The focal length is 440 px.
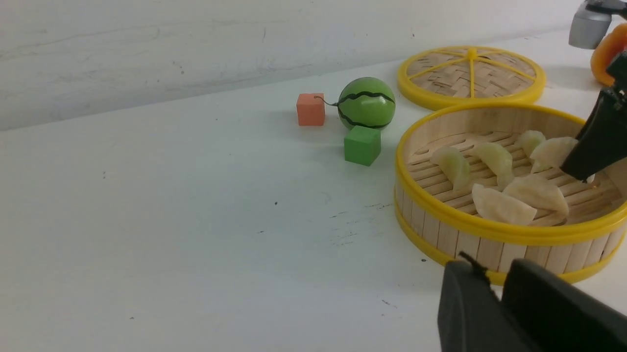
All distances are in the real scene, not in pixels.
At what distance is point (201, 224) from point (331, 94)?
13.16 inches

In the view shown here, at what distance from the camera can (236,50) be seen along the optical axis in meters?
0.750

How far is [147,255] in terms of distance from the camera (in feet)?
1.496

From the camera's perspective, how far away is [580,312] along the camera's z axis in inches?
3.60

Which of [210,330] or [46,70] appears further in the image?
[46,70]

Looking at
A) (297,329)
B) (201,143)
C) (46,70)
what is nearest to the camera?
(297,329)

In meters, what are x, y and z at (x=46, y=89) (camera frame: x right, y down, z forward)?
(-0.429, -0.147, 0.708)

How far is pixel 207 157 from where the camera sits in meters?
0.596

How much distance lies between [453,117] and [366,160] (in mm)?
114

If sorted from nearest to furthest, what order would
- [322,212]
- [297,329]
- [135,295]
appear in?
[297,329]
[135,295]
[322,212]

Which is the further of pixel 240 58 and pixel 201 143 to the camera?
pixel 240 58

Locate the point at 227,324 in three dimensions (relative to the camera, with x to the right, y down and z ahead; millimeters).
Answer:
(-76, 123, 380)

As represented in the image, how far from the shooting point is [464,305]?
3.67 inches

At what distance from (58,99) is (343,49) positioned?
48.4 cm

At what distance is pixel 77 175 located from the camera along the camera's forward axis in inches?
23.08

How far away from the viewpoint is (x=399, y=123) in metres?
0.627

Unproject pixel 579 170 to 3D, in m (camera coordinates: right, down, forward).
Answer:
(0.242, -0.010, 0.409)

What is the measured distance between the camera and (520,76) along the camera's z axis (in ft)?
2.175

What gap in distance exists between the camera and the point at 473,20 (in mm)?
819

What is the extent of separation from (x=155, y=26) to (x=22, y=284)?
0.432 meters

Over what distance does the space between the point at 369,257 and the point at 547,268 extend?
0.153 metres

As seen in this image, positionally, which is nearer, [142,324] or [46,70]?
[142,324]

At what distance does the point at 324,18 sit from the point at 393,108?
0.266m
